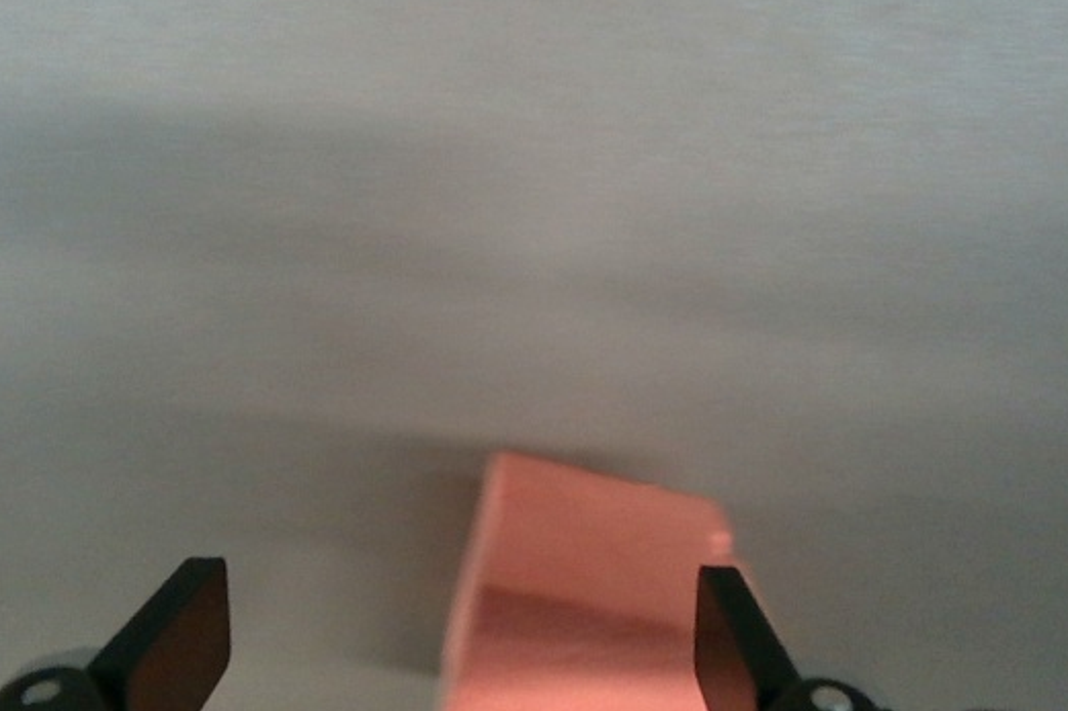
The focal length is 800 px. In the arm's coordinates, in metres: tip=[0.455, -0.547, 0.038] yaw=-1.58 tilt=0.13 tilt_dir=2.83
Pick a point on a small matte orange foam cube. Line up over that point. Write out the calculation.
Small matte orange foam cube: at (577, 642)
Spot straight below the gripper: (463, 610)
Offset right in the image: about 0.023 m
Offset up in the image: about 0.003 m
Image right, in the arm's axes = (cos(yaw), sin(yaw)) = (cos(-1.58), sin(-1.58)) = (-0.009, -1.000)
Image up, in the arm's axes = (-sin(yaw), cos(yaw)) = (1.000, -0.009)
Move = offset right * image right + offset up * image up = 0.023 * (-0.009, -1.000) + 0.003 * (1.000, -0.009) = (0.003, -0.023) m
New position = tip + move = (0.455, -0.547) + (0.003, -0.023) = (0.458, -0.570) m
Distance to move = sqrt(0.003^2 + (-0.023)^2) = 0.023 m
Lined up already (within 0.02 m)? 0.023 >= 0.02, so no
